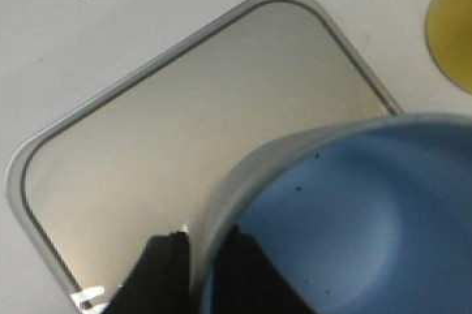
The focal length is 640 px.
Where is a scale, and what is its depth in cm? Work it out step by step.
Location: (174, 128)
Edge pixels: (35, 245), (345, 38)
Span in pixels = sqrt((345 - 35)^2 + (245 - 38)^2) = 373 px
Real span ≈ 14.0 cm
Distance = focal length * real span / span in pixels = 640 * 14.0 / 373 = 24.0 cm
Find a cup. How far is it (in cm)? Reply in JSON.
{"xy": [421, 265], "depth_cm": 16.9}
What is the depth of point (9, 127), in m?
0.271
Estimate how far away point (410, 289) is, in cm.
17.0
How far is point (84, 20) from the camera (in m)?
0.284
